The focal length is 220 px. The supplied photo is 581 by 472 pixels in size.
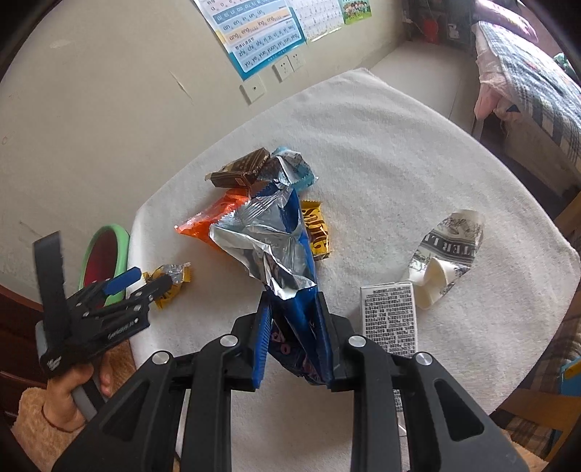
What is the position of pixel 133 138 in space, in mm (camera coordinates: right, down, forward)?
(-437, -297, 453)

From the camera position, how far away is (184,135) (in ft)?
1.89

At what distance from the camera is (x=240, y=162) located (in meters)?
0.26

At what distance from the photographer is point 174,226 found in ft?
1.02

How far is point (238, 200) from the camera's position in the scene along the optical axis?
9.06 inches

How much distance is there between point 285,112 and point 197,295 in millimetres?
321

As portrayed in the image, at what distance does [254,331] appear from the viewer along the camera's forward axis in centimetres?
8.6

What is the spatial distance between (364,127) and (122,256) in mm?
434

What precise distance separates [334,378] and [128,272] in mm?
275

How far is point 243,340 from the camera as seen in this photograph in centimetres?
8.1

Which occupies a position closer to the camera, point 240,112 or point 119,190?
point 119,190

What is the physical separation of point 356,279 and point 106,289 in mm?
279

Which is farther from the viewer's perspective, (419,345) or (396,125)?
(396,125)

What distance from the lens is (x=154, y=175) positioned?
0.57 metres

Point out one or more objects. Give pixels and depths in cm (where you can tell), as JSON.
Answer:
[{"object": "wall poster", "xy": [254, 32]}, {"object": "white towel-covered table", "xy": [381, 153], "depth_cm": 24.2}, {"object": "orange bag", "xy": [207, 225]}, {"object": "yellow bar wrapper", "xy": [320, 232], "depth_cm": 20.5}, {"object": "flattened paper cup", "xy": [450, 251], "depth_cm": 14.9}, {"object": "white carton", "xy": [390, 320], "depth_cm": 12.9}]

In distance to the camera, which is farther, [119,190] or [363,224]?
[119,190]

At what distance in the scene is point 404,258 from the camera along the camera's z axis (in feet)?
0.62

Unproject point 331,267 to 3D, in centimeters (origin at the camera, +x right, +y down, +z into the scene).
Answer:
(3.9, 2.0, 21.0)
